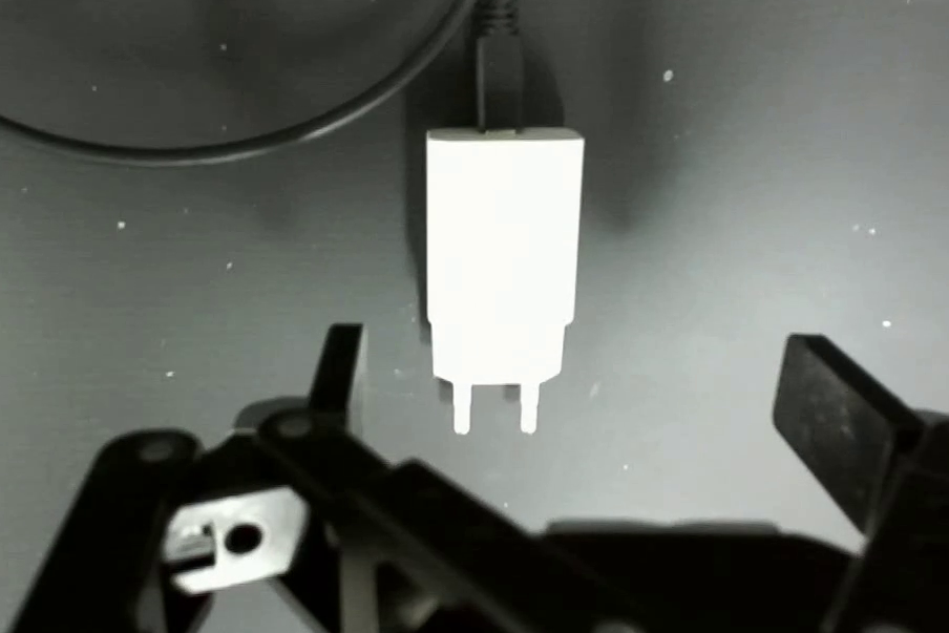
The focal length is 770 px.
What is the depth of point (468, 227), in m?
0.192
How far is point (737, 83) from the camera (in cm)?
20.2
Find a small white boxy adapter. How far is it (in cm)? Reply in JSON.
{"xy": [505, 174], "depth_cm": 18.8}
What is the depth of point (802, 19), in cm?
19.7
